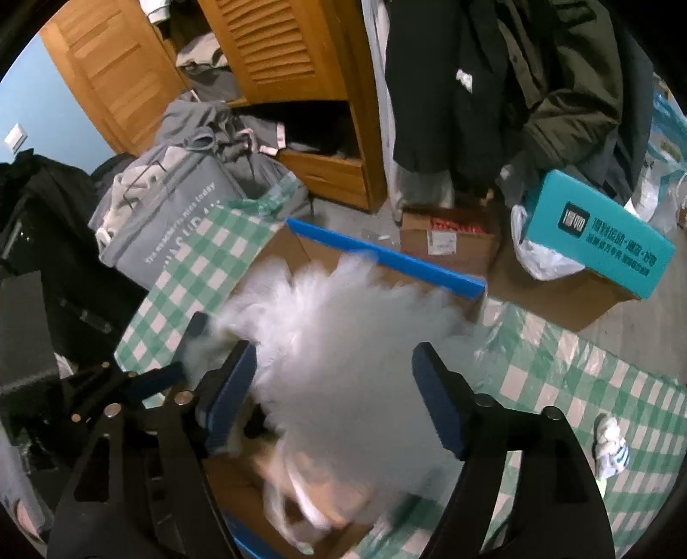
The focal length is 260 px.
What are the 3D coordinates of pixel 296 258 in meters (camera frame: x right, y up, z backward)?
(-0.045, 0.025, -0.334)

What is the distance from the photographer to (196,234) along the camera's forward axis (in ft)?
1.63

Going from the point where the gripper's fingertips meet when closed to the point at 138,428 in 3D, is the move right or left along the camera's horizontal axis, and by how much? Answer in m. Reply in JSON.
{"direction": "left", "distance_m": 0.062}

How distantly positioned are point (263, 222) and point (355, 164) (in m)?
0.39

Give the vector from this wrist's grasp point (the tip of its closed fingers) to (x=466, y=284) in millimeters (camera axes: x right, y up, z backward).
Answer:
(112, 31, -74)

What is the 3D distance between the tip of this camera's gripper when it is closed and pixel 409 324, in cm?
10.1

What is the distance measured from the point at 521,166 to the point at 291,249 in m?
0.39

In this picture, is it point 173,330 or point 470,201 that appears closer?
point 173,330

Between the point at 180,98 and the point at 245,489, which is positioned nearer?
the point at 245,489

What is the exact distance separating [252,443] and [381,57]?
68.7 centimetres

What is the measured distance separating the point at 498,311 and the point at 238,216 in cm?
46.6

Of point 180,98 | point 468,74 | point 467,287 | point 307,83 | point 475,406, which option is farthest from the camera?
point 180,98

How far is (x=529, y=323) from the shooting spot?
24.8cm

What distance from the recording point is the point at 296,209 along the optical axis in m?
0.89

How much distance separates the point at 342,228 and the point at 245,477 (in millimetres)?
797

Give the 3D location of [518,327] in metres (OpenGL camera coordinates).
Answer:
(0.217, -0.057, -0.251)

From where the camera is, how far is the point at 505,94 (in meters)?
0.28

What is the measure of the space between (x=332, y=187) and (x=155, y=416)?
0.87m

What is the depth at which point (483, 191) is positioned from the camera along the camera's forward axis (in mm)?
678

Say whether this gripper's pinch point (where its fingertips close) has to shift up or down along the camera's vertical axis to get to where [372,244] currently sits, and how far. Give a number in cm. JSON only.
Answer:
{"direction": "up", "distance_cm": 6.7}

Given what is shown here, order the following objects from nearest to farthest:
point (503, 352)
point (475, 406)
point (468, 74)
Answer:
point (475, 406) < point (503, 352) < point (468, 74)

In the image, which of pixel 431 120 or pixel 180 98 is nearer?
pixel 431 120

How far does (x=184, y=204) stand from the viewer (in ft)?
1.61

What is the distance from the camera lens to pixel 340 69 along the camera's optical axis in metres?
0.46

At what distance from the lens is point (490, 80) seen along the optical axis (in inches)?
10.94

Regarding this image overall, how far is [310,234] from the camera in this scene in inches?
11.46

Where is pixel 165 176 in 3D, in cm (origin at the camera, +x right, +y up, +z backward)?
(-34.1, 20.7, -43.5)
